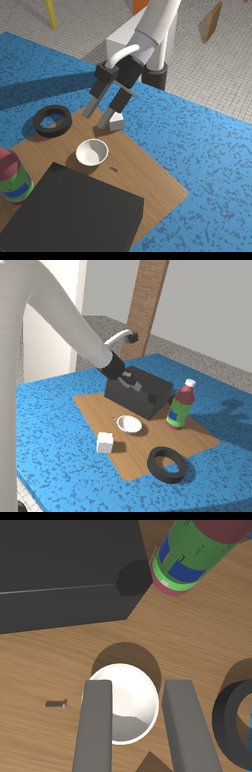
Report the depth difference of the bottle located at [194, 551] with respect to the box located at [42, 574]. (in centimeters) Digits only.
5.5

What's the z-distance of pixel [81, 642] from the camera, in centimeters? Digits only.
28.1

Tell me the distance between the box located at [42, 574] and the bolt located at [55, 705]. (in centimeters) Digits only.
13.5

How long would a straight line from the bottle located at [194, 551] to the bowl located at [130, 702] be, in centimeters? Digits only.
17.0

